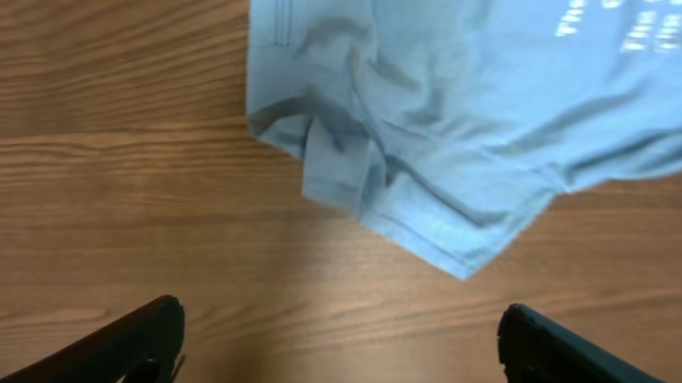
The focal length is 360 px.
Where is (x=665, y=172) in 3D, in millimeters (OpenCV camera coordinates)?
(223, -13, 240)

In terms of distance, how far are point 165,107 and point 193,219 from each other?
0.087 meters

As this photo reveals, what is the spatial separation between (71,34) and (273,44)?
0.420 ft

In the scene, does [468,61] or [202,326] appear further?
[202,326]

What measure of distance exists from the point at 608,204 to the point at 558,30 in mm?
133

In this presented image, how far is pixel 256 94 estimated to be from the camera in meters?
0.232

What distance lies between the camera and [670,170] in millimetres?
239

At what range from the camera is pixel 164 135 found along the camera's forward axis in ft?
0.812

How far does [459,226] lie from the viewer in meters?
0.264

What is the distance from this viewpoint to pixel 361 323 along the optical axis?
1.031 ft

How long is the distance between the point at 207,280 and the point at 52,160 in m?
0.146

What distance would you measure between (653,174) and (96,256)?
430 millimetres

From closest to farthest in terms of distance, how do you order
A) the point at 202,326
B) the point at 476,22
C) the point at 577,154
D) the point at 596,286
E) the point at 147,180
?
the point at 476,22, the point at 577,154, the point at 147,180, the point at 596,286, the point at 202,326

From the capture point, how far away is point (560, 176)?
24.4 cm

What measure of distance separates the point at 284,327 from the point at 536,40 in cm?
29.4

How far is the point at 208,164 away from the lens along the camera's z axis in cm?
25.5

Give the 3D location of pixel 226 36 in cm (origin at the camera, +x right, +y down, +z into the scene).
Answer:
(-7.1, -9.5, 21.8)

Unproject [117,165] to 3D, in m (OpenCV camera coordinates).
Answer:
(-0.164, -0.019, 0.259)

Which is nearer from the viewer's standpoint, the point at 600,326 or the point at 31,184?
the point at 31,184

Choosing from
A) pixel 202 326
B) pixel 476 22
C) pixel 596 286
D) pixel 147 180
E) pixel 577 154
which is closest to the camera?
pixel 476 22

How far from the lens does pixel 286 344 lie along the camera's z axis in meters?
0.329

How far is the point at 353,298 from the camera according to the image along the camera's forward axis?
0.303 m

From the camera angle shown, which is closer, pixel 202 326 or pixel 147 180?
pixel 147 180
